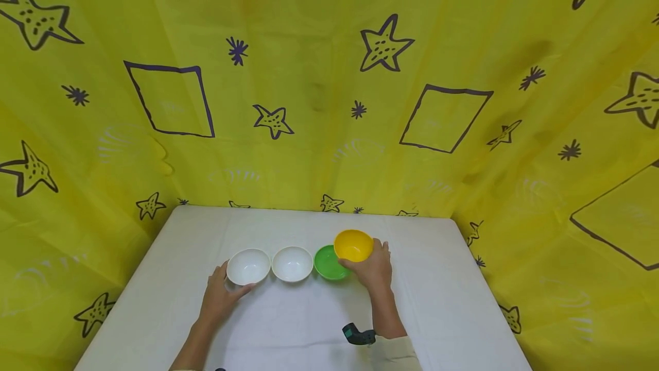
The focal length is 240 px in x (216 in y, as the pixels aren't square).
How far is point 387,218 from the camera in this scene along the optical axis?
0.86 meters

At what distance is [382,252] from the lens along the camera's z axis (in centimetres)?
58.1

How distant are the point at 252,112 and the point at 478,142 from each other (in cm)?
57.7

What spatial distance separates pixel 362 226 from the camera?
2.746 feet

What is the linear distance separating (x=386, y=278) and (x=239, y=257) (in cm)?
38.4

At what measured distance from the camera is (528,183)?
60.8 centimetres

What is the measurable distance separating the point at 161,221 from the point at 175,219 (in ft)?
0.15

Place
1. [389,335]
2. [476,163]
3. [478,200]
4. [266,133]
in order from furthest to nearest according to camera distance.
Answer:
[478,200], [476,163], [266,133], [389,335]

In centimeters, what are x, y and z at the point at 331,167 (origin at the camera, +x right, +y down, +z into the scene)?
(1.7, -6.1, 71.1)

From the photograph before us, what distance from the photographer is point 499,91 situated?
52.0 cm

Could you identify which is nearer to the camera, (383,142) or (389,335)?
(389,335)

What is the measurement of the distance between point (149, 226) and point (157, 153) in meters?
0.26

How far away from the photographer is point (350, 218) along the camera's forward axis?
85.4 centimetres

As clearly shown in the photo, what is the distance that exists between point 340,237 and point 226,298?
1.007 ft

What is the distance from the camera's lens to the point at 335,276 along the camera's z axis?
0.70 m

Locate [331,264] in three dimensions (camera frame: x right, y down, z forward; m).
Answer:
(0.019, 0.254, 0.705)

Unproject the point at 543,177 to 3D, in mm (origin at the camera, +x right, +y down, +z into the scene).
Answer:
(519, -23, 578)

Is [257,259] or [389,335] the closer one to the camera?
[389,335]

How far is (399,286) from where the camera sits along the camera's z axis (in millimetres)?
682

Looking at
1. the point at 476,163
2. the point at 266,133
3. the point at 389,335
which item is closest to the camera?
the point at 389,335

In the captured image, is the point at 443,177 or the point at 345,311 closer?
the point at 345,311

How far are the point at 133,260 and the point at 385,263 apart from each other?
67.7cm

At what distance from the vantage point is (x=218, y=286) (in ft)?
1.87
